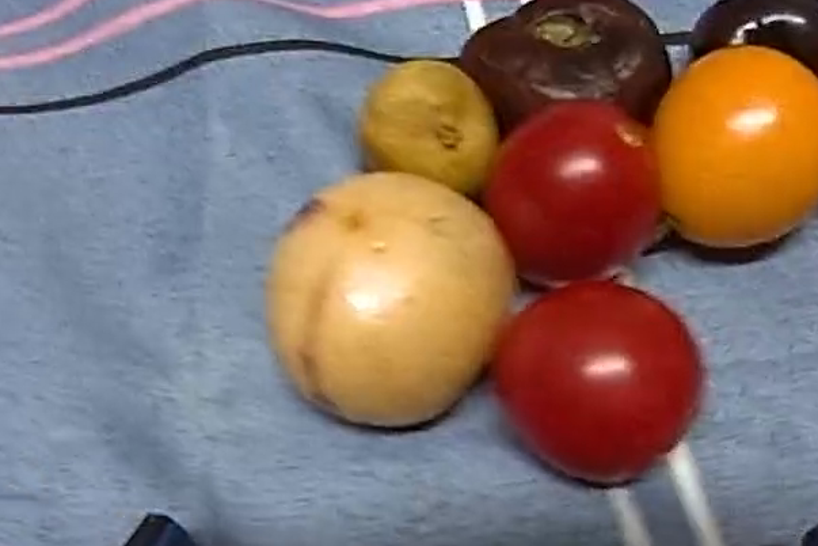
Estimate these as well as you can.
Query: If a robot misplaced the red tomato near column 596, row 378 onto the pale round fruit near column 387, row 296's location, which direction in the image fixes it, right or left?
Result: right
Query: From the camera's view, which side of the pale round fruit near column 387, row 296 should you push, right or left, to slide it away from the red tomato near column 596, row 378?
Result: right
